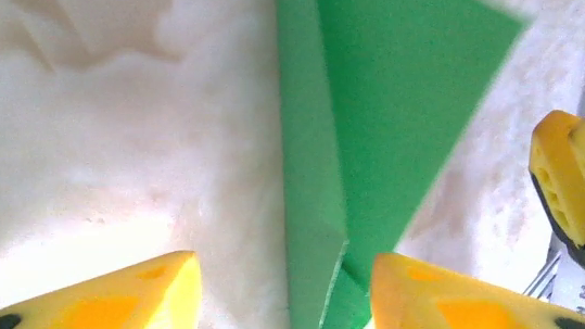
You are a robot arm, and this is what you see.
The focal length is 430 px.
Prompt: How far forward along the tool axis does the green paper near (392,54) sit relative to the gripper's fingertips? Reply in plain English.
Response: Ignoring sideways offset, the green paper near (392,54) is ahead of the fingertips along the approach axis by 0.054 m.

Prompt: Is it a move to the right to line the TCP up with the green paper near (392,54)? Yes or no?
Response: yes

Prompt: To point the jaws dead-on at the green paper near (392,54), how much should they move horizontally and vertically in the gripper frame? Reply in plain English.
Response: The alignment correction needed for the green paper near (392,54) in the tool frame is 0.032 m to the right and 0.033 m up.

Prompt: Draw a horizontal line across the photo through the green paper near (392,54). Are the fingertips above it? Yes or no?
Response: No.

